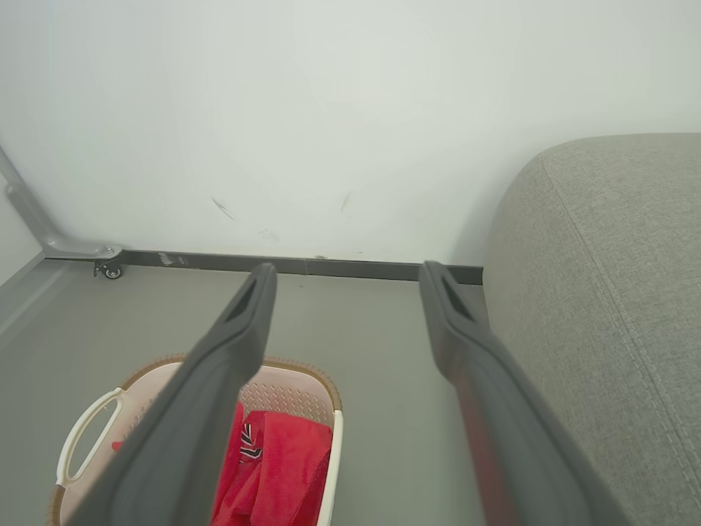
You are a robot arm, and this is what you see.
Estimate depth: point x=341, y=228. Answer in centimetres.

It's roughly 70.2 centimetres from the lens.

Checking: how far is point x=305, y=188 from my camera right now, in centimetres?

About 65.6 centimetres.

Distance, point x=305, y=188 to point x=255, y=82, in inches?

7.6 inches

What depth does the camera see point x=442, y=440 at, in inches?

I'd estimate 20.6 inches.

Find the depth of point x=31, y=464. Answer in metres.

0.529 metres or so.

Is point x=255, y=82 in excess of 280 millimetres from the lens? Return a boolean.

true

